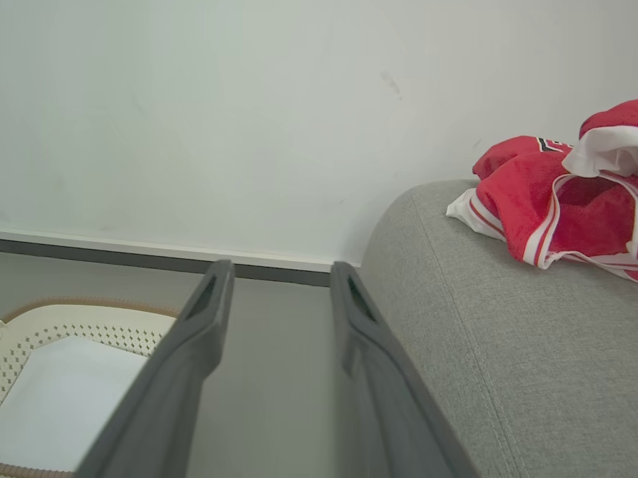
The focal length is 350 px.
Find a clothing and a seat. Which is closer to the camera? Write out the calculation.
Clothing: at (609, 199), depth ≈ 28.5 cm
Seat: at (509, 363), depth ≈ 24.6 cm
Comparison: 24.6 < 28.5
Closer to the camera: seat
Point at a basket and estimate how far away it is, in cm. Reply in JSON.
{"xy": [44, 335], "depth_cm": 53.7}
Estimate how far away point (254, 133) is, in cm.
61.9
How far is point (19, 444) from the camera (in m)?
0.430
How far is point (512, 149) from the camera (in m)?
0.384
